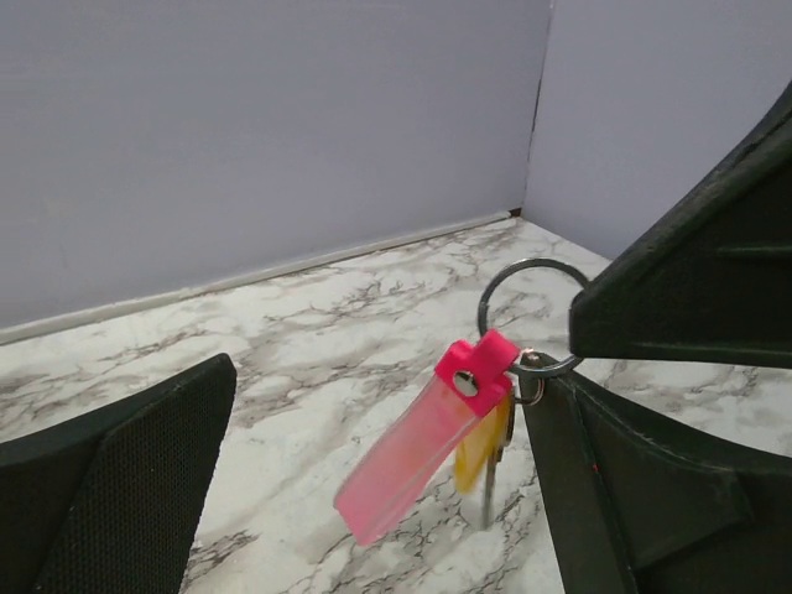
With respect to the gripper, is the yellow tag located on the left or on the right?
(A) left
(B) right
(B)

